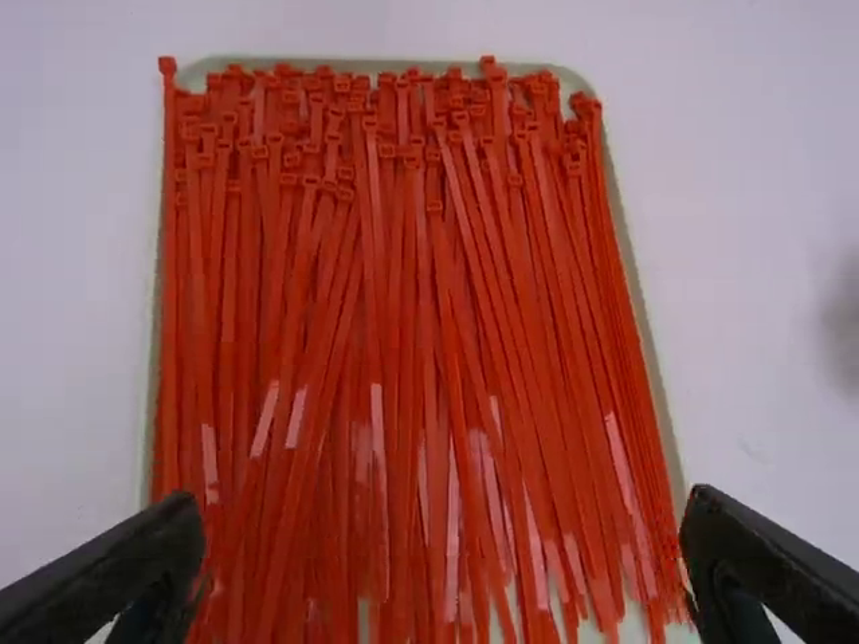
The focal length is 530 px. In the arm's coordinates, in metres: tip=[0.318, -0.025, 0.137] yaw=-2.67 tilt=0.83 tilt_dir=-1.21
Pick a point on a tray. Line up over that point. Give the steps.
Tray: pixel (563, 70)
Spot straight below the gripper: (402, 522)
Error right in the picture ≈ 0.099 m
Error up in the picture ≈ 0.278 m
Picture right, in the arm's axes = (cos(yaw), sin(yaw)) = (cos(-2.67), sin(-2.67)) = (-0.891, -0.454)
Picture up, in the arm's axes = (-sin(yaw), cos(yaw)) = (0.454, -0.891)
Move = error right × picture right + error up × picture up = 0.099 × (-0.891, -0.454) + 0.278 × (0.454, -0.891) = (0.038, -0.293) m
Target = tip + move = (0.318, -0.025) + (0.038, -0.293) = (0.356, -0.318) m
Distance to move = √(0.038² + (-0.293)²) = 0.295 m
Lined up to begin with (within 0.02 m)? 0.295 ≥ 0.02, so no
